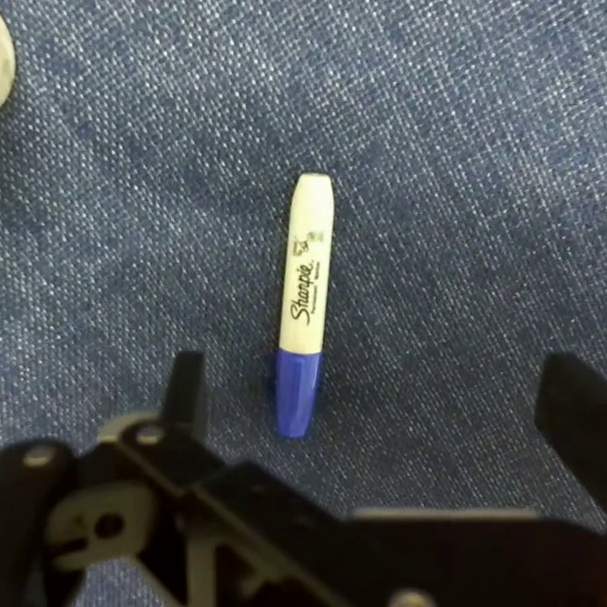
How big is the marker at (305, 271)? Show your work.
True size ≈ 13.5 cm
Edge pixels: (292, 437), (314, 173)
Size in pixels = √((314 - 292)² + (437 - 173)²) = 265 px
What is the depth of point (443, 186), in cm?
28.2
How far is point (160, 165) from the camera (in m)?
0.291
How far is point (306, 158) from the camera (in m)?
0.283
